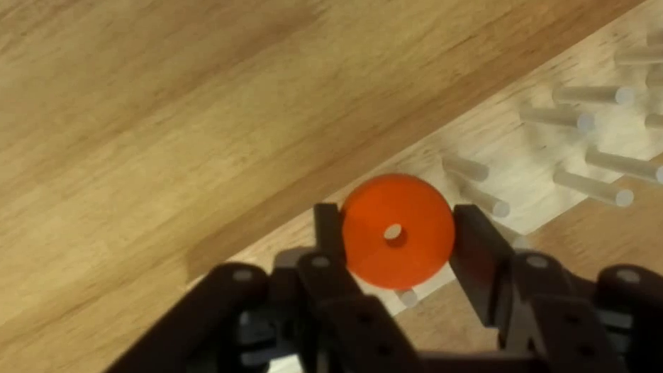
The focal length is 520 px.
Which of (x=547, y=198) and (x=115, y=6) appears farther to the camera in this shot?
(x=547, y=198)

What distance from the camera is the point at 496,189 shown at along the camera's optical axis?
200 mm

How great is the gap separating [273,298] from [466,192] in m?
0.103

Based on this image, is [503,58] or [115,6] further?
[503,58]

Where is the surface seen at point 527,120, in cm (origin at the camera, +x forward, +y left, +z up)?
(19.6, -7.2, 2.5)

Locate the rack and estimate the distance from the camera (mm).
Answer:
(494, 132), 196 mm

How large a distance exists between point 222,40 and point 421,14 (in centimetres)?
7.4

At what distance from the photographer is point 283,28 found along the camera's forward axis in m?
0.189

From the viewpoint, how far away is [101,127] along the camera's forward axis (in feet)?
0.610

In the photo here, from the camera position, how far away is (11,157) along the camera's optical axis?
7.20 inches

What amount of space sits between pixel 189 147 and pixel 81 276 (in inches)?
2.55

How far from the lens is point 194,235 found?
198mm

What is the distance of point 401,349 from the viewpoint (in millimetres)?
90

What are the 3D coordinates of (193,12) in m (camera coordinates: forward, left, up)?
(0.183, 0.050, 0.063)

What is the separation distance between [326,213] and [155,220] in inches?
2.98

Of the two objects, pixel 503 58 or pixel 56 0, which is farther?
pixel 503 58

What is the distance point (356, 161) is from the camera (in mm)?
202

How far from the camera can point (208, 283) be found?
114 millimetres
